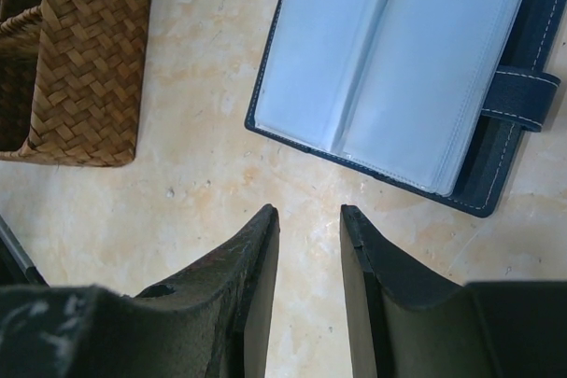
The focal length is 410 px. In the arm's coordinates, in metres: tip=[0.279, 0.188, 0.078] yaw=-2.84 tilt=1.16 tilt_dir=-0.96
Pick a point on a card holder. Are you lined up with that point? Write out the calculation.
Card holder: at (523, 88)
Going straight down, the gripper lands at: (388, 218)
Gap right in the picture ≈ 0.070 m
Gap up in the picture ≈ 0.049 m
Picture right, in the arm's axes = (cos(yaw), sin(yaw)) = (cos(-2.84), sin(-2.84)) = (-0.955, -0.297)
Picture up, in the arm's axes = (-sin(yaw), cos(yaw)) = (0.297, -0.955)
Move = gap right * picture right + gap up * picture up = 0.070 * (-0.955, -0.297) + 0.049 * (0.297, -0.955) = (-0.052, -0.068) m
Goal = tip + move = (0.279, 0.188) + (-0.052, -0.068) = (0.227, 0.120) m
Length of the move = sqrt((-0.052)^2 + (-0.068)^2) = 0.086 m
Lined up (within 0.02 m)? 0.086 >= 0.02, so no
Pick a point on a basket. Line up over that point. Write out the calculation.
Basket: at (52, 63)
Going straight down, the gripper lands at: (388, 218)
Gap right in the picture ≈ -0.221 m
Gap up in the picture ≈ 0.112 m
Picture right, in the arm's axes = (cos(yaw), sin(yaw)) = (cos(-2.84), sin(-2.84)) = (-0.955, -0.297)
Picture up, in the arm's axes = (-sin(yaw), cos(yaw)) = (0.297, -0.955)
Move = gap right * picture right + gap up * picture up = -0.221 * (-0.955, -0.297) + 0.112 * (0.297, -0.955) = (0.244, -0.041) m
Goal = tip + move = (0.279, 0.188) + (0.244, -0.041) = (0.523, 0.147) m
Length of the move = sqrt(0.244^2 + (-0.041)^2) = 0.247 m
Already lined up (within 0.02 m)? 0.247 >= 0.02, so no
